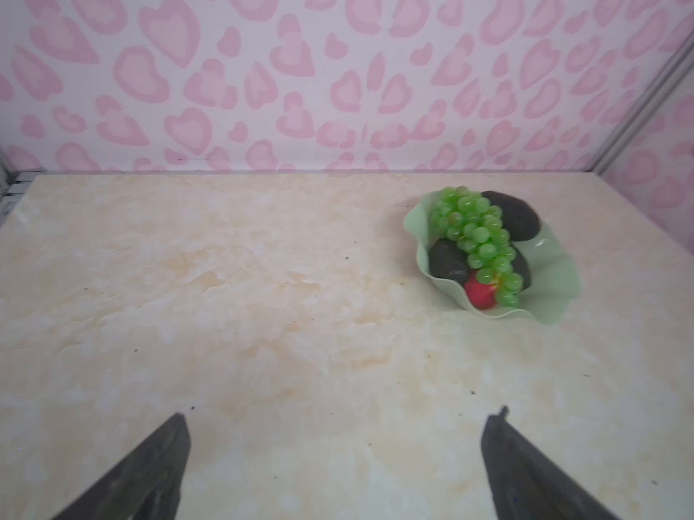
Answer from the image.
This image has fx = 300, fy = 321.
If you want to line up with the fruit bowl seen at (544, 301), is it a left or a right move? right
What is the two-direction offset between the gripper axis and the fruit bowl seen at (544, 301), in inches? 10.9 to the right, 5.3 down
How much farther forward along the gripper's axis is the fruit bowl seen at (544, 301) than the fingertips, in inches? 10.4
